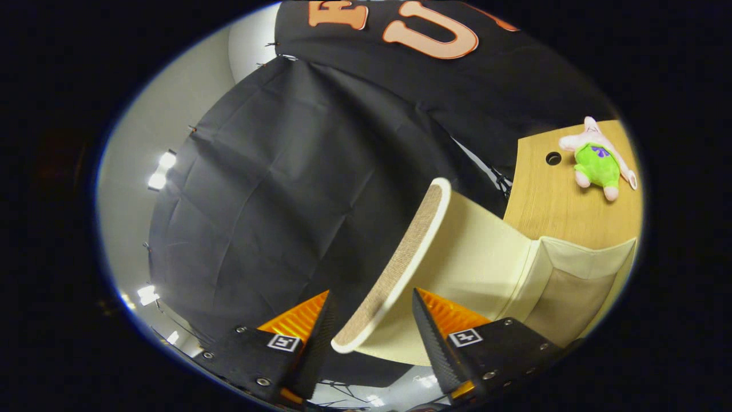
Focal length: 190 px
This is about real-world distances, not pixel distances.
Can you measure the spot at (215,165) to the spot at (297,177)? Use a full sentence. A string stretched from the spot at (215,165) to the spot at (297,177) would measure 0.405 m.
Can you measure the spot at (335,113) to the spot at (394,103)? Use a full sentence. A string stretched from the spot at (335,113) to the spot at (394,103) would measure 0.306 m.
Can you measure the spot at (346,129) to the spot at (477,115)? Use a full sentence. A string stretched from the spot at (346,129) to the spot at (477,115) would measure 0.633 m.
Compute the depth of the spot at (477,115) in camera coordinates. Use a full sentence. The camera is separated from the spot at (477,115) by 0.682 m.
